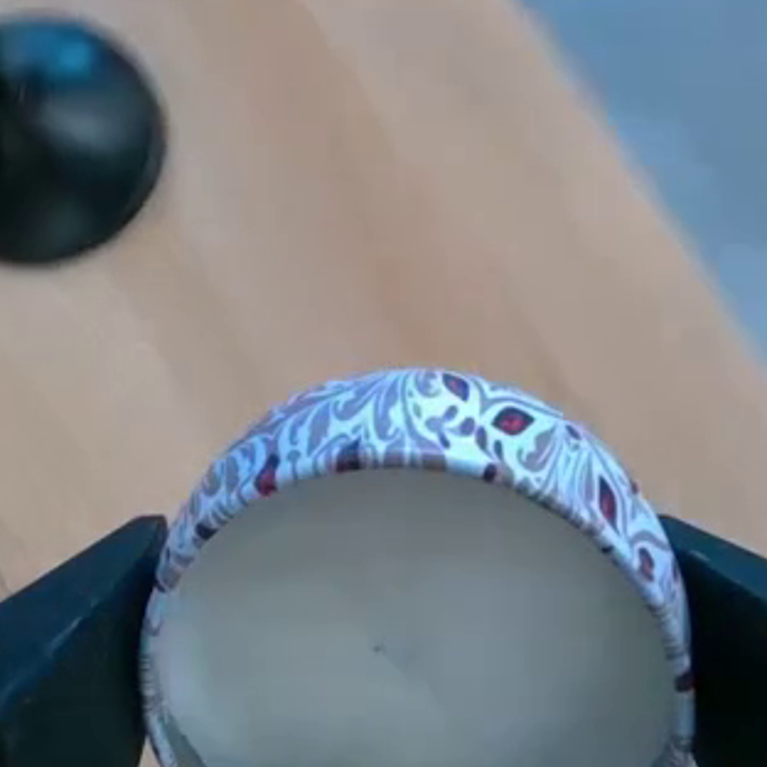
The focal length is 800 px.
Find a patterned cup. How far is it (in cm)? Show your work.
Location: (416, 679)
Edge pixels: (148, 610), (684, 610)
Apparent size = 684 - 148 = 536 px
Physical size ≈ 5.5 cm
Depth = focal length * physical size / apparent size = 800 * 5.5 / 536 = 8.2 cm
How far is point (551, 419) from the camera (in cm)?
8.4
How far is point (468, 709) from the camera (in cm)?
9.0
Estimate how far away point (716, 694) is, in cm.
8.5
